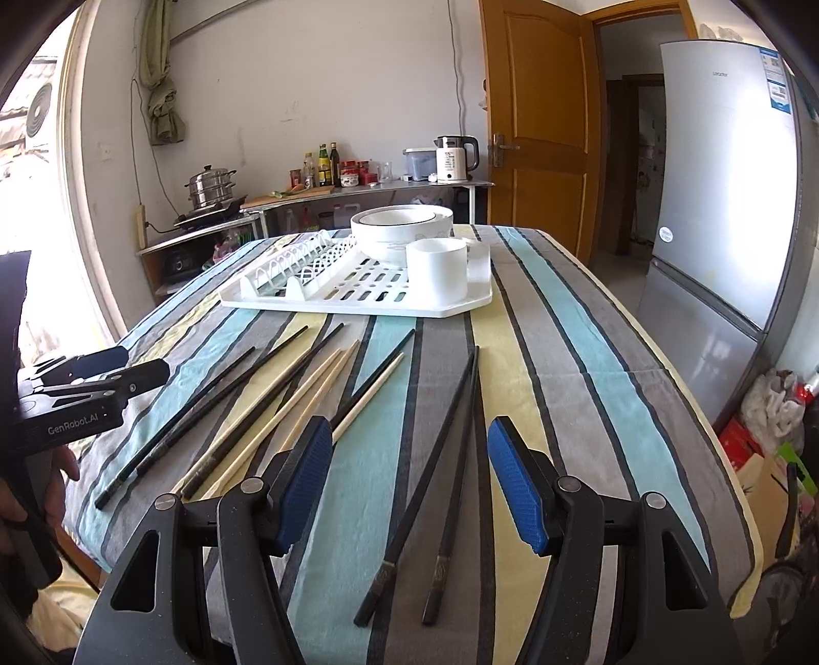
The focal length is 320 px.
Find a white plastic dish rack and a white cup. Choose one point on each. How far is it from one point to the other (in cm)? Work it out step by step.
White plastic dish rack: at (331, 282), depth ≈ 42.7 cm
White cup: at (436, 262), depth ≈ 31.8 cm
Offset in the image plane ≈ 13.6 cm
Depth offset = 42.7 - 31.8 = 10.9 cm
Distance = √(offset in the image plane² + depth offset²) = √(13.6² + 10.9²) = 17.4 cm
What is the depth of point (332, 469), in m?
0.191
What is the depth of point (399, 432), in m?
0.216
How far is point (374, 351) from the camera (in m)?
0.297
